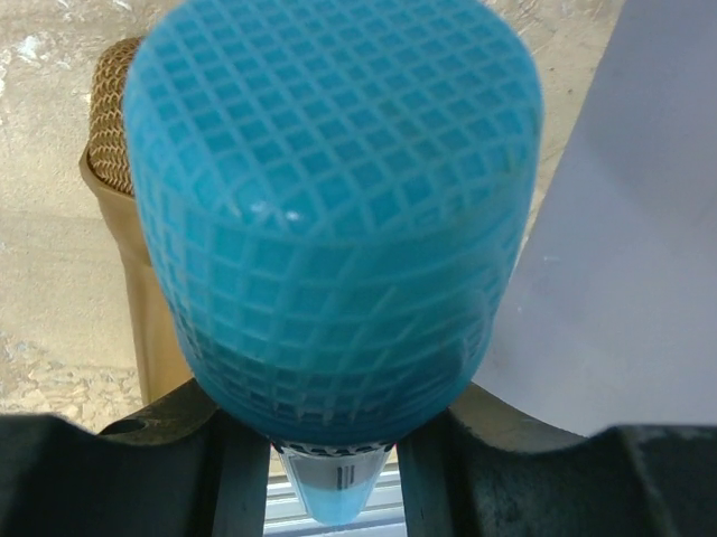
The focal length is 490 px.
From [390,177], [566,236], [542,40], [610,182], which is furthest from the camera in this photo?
[566,236]

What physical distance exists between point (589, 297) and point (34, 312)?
0.777 ft

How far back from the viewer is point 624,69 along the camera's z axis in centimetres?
18.4

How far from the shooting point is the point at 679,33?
17.2 centimetres

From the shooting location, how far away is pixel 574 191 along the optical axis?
0.705ft

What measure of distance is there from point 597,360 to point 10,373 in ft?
0.849

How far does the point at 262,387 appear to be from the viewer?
0.223 feet

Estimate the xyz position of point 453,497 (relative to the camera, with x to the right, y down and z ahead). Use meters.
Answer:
(0.013, 0.032, 0.068)

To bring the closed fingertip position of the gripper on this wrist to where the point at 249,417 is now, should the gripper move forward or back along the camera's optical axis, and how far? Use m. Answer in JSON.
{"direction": "back", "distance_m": 0.071}

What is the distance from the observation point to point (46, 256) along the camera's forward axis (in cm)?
17.2

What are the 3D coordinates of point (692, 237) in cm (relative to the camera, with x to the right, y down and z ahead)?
(11.8, -1.1, 17.5)

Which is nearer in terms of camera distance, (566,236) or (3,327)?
(3,327)

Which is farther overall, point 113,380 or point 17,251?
point 113,380

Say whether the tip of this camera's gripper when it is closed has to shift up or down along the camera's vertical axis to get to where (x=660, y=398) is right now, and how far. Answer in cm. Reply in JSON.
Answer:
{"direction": "down", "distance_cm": 2.3}

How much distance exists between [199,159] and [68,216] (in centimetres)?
14.1

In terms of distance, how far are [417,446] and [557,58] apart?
14.7 cm

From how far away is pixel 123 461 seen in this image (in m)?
0.042

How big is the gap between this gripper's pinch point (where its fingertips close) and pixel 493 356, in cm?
17.0

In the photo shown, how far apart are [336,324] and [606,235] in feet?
0.620

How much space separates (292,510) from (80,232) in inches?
9.09

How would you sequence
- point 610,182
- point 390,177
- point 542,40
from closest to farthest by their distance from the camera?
point 390,177 → point 542,40 → point 610,182

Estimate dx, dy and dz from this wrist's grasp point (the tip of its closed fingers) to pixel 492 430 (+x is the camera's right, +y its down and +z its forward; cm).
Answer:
(2.8, -0.4, -7.6)

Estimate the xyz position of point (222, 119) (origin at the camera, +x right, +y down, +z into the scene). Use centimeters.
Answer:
(-1.5, -1.7, 5.4)

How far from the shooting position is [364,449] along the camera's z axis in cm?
8.3

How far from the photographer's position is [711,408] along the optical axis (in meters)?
0.172

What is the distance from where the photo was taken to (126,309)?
0.636 feet

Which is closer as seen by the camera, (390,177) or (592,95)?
(390,177)
